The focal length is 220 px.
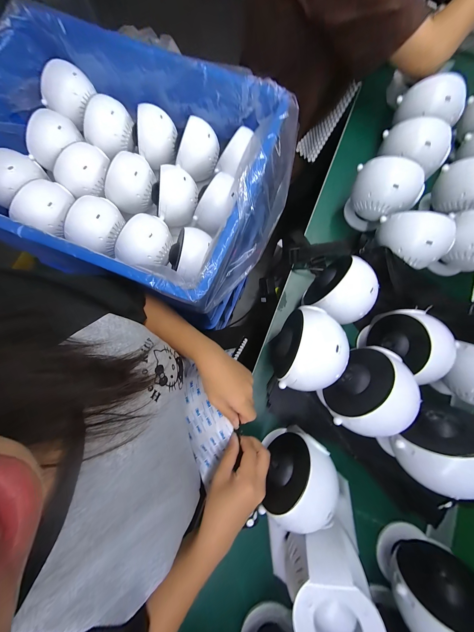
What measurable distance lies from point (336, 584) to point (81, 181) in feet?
2.314

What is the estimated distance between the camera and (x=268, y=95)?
394 mm

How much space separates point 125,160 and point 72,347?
382 millimetres

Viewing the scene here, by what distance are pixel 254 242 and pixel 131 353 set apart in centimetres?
26.7

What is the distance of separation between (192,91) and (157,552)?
0.697 m

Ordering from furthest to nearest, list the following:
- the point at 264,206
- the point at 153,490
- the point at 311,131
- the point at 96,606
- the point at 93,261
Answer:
1. the point at 311,131
2. the point at 264,206
3. the point at 93,261
4. the point at 153,490
5. the point at 96,606

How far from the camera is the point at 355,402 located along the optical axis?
27.1 centimetres

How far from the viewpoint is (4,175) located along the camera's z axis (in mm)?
408

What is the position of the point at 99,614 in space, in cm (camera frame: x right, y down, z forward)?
(-11.2, 24.4, 18.2)

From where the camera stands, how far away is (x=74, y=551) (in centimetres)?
17.3

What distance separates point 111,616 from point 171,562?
6.5cm

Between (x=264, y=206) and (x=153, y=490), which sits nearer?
(x=153, y=490)

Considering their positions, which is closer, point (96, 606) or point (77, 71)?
point (96, 606)

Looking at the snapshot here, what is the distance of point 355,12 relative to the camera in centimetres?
39.6

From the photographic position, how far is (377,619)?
215 millimetres

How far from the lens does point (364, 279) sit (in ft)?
1.059

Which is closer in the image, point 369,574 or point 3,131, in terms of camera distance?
point 369,574

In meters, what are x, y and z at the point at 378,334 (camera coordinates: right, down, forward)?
(0.225, 0.030, 0.354)

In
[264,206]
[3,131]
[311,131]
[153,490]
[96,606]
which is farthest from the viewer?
[311,131]

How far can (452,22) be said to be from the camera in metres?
0.387

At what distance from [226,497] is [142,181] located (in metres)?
0.528

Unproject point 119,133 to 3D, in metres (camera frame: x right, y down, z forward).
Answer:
(-0.240, -0.374, 0.456)

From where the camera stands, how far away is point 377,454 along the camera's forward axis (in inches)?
13.44
